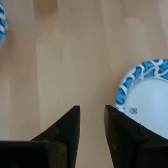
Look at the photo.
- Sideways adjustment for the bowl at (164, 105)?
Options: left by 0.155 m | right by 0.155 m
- right by 0.155 m
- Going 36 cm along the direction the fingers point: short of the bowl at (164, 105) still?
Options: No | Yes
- No
